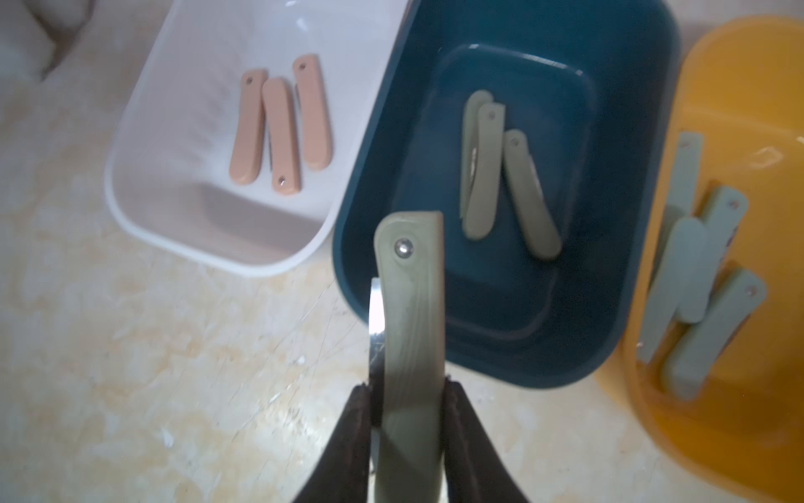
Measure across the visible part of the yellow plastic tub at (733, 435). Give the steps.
True size ~ 22.2 cm
Edge pixels: (700, 41), (700, 476)
Size in the image = 476 - 41 = 435 px
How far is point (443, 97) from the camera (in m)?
0.243
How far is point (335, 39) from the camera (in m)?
0.260
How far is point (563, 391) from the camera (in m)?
0.205
